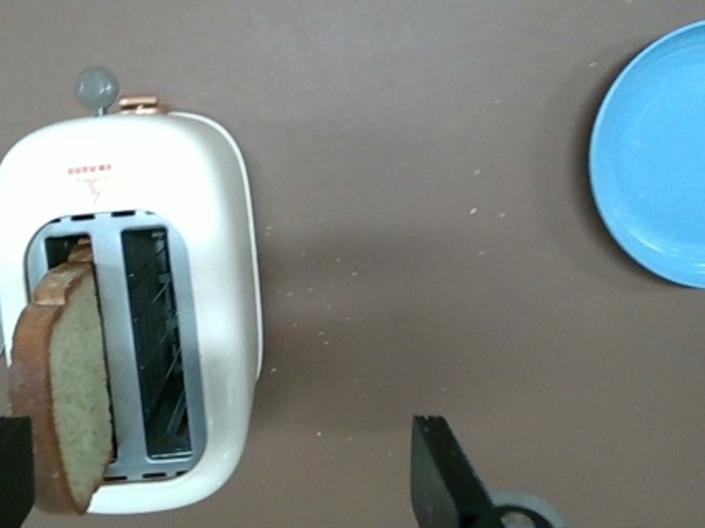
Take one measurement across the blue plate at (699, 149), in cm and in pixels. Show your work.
True span ≈ 19.2 cm
Edge pixels: (689, 25), (689, 285)
Span in the image = 285 - 25 = 260 px
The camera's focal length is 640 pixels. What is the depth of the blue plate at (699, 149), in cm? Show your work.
Distance from the camera = focal length · true span / span in the image = 640 · 19.2 / 260 = 47.3 cm
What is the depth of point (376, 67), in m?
0.490
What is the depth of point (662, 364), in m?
0.501
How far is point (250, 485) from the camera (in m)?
0.520
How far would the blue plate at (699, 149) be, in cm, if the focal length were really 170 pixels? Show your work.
Distance from the camera = focal length · true span / span in the image = 170 · 19.2 / 260 = 12.6 cm
